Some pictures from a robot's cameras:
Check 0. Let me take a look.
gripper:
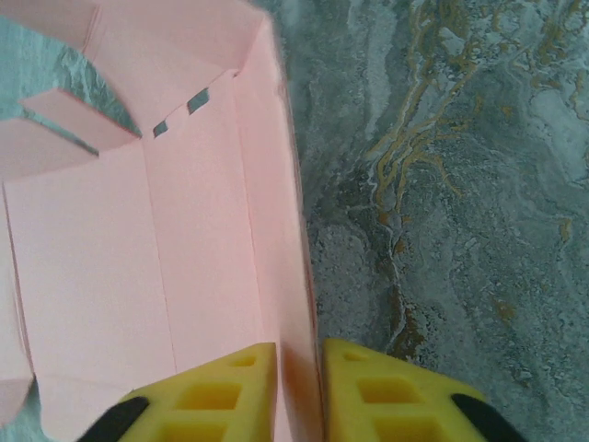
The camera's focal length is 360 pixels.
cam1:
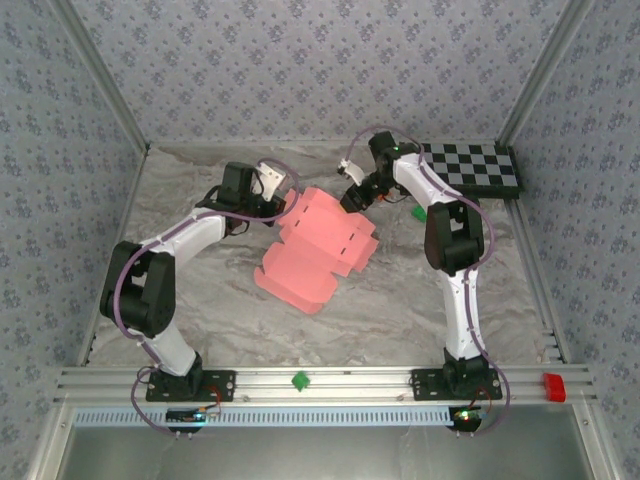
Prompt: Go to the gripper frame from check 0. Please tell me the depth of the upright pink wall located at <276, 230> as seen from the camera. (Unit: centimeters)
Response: 9

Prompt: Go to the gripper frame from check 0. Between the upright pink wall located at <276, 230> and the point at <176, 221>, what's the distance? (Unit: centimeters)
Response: 9

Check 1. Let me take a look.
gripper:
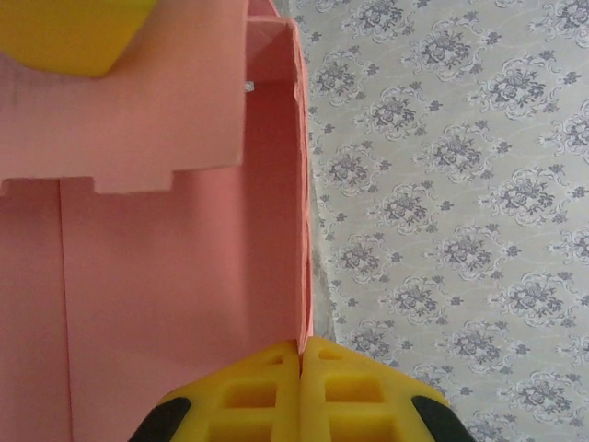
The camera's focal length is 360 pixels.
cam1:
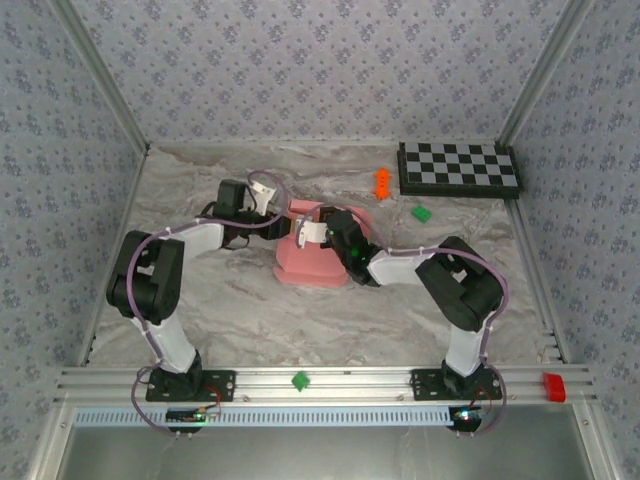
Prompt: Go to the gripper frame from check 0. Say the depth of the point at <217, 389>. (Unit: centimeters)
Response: 7

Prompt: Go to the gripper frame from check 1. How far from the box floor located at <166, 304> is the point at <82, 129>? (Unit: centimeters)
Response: 7

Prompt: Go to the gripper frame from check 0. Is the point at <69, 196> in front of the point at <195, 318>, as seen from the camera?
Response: no

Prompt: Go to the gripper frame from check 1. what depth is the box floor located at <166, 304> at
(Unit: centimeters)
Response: 13

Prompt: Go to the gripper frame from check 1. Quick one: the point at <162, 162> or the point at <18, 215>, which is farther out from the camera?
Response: point at <18, 215>

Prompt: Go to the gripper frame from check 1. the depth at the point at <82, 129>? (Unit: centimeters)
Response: 8

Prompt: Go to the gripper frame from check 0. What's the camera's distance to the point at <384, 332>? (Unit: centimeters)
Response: 16

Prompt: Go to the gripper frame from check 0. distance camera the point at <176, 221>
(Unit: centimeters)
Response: 17

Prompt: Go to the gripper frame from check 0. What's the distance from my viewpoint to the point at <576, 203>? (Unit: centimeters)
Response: 14

